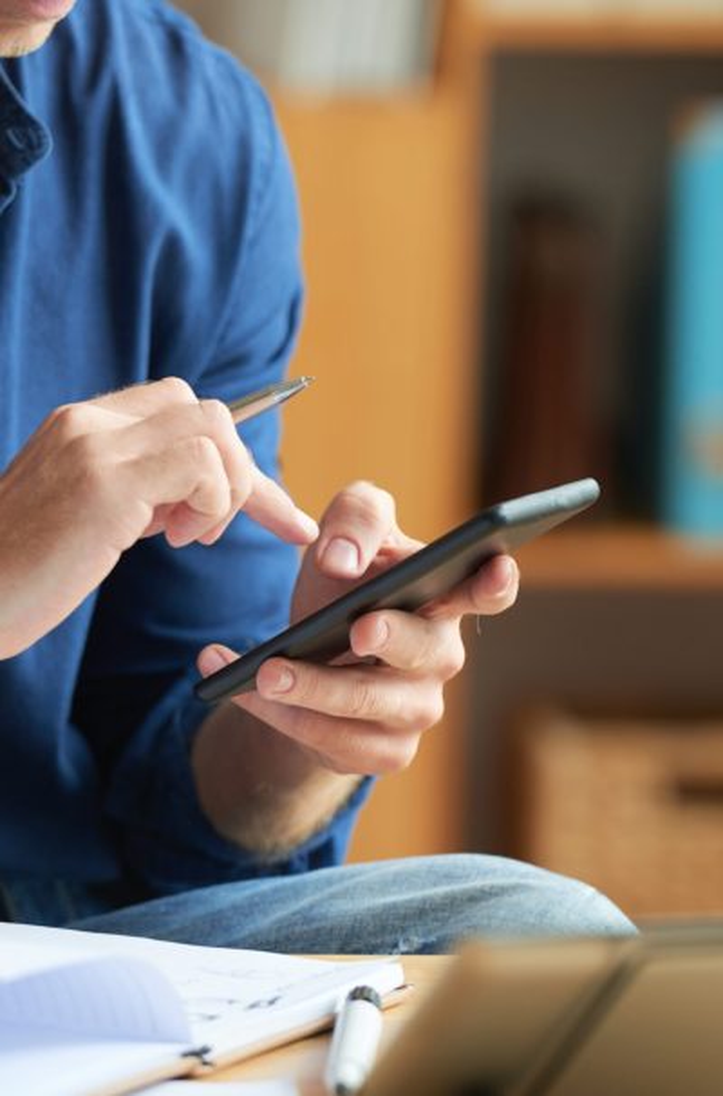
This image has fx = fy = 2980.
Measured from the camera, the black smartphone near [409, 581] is 1.045 m away.
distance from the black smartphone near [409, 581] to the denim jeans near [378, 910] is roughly 0.131 m
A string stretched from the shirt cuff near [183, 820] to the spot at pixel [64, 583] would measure 0.254 m.
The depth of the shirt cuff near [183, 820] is 1.289 m.
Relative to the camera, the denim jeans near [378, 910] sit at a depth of 1.094 m.
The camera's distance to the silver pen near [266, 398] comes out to 1.115 m.
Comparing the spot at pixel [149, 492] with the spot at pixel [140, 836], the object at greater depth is the spot at pixel [140, 836].
